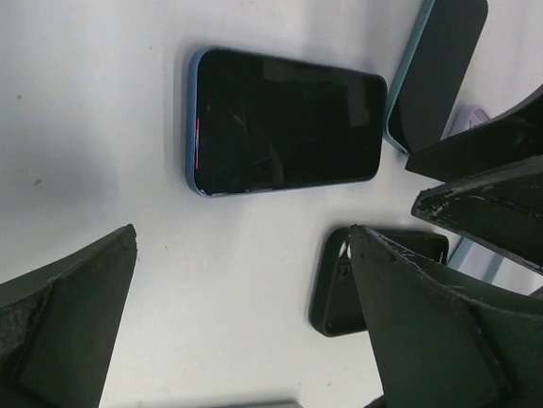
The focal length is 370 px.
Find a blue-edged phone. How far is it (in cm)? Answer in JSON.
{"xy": [276, 122], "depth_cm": 19.7}
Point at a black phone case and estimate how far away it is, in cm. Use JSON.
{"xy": [337, 314], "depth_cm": 26.0}
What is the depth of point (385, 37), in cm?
24.8
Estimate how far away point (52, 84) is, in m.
0.140
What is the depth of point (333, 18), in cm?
21.9
